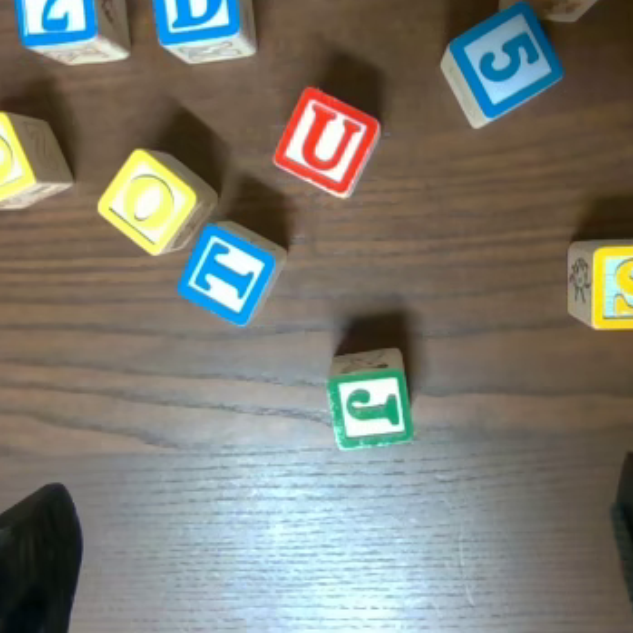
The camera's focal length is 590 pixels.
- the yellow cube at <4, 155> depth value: 0.222 m
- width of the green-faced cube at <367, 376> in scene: 0.029 m
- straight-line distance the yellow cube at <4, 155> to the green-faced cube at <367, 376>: 0.161 m
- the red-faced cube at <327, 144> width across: 0.031 m
